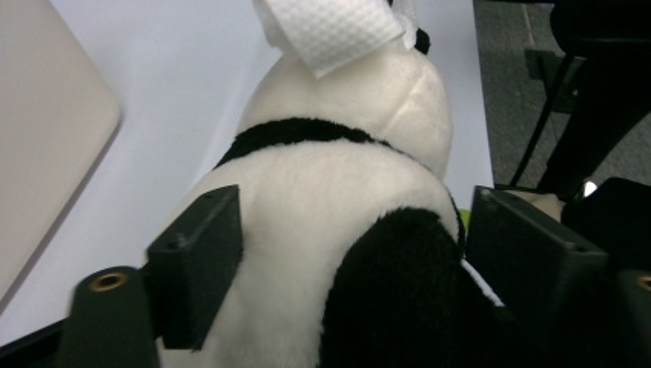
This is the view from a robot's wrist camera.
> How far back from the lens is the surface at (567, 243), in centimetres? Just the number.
6.9
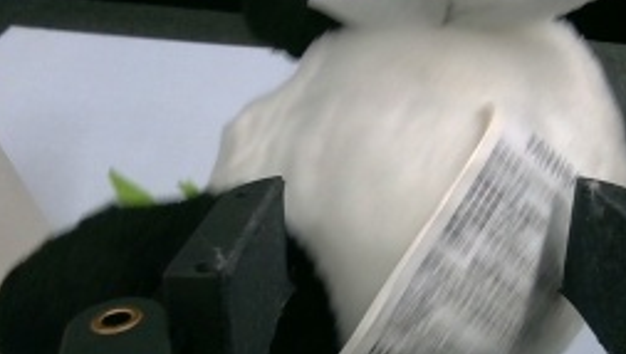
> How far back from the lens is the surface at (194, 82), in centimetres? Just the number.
45.7
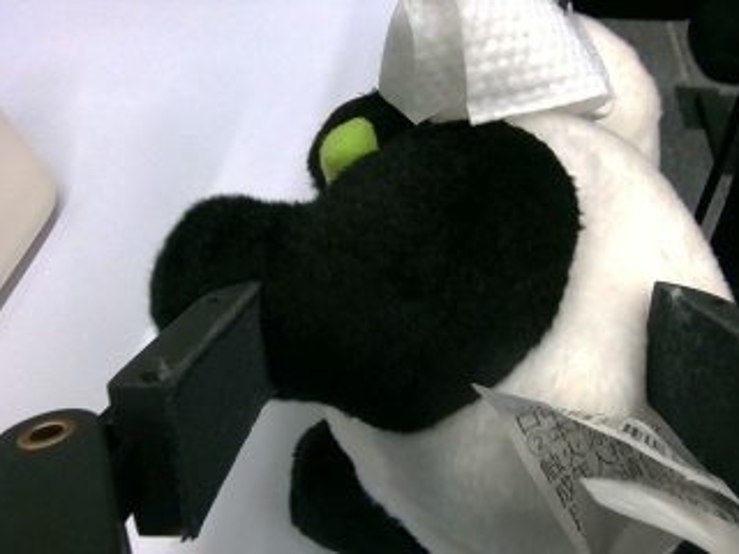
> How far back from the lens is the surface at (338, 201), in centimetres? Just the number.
10.1
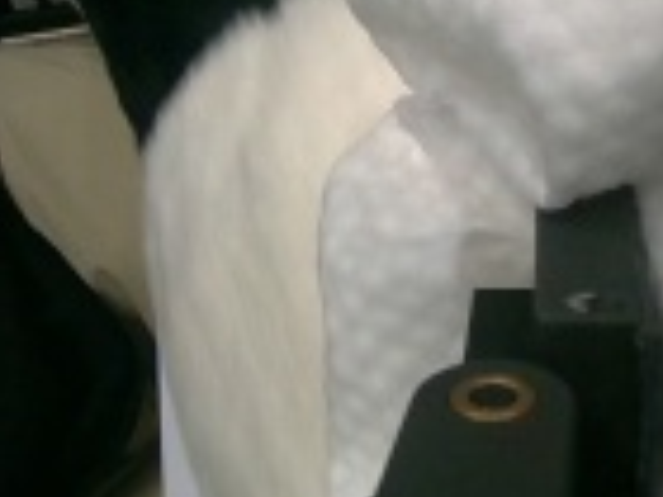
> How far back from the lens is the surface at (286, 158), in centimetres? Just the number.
13.7
